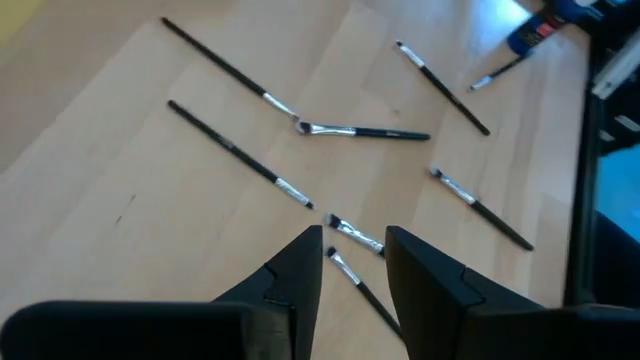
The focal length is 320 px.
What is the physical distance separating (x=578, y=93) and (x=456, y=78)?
0.676 ft

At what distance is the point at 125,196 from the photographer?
226 millimetres

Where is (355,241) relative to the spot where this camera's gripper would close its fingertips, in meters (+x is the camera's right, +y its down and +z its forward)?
(0.017, 0.030, 0.161)

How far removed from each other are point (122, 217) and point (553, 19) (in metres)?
0.47

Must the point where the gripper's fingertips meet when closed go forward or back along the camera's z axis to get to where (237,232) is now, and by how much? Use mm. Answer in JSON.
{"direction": "forward", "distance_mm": 134}

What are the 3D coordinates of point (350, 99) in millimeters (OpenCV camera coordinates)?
(26, -80, 309)

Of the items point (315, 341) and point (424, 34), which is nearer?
point (315, 341)

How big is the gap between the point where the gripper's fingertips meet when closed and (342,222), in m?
0.16

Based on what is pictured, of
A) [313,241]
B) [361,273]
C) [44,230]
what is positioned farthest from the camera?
[361,273]

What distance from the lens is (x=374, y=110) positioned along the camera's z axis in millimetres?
314

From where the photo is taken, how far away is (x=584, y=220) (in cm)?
36.3

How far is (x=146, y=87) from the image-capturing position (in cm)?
25.2

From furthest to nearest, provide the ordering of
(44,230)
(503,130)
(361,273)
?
(503,130)
(361,273)
(44,230)

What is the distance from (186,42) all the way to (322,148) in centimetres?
14.6

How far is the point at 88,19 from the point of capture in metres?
0.25

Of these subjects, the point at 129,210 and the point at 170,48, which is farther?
the point at 170,48

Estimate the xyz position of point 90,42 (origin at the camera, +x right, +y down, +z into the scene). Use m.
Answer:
(-0.179, -0.109, 0.247)

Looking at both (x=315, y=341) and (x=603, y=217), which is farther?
(x=603, y=217)

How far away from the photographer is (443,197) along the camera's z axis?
1.024 feet

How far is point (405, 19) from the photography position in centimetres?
36.3

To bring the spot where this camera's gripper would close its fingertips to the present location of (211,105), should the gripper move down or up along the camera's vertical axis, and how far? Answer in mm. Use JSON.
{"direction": "up", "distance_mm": 83}

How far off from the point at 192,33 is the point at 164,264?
192 millimetres

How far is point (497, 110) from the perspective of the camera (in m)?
0.37

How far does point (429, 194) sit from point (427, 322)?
24.8 cm

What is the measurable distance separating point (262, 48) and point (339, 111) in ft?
0.30

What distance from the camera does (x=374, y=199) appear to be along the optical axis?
0.944 feet

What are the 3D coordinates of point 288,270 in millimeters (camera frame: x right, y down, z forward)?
(-8, 19, 72)
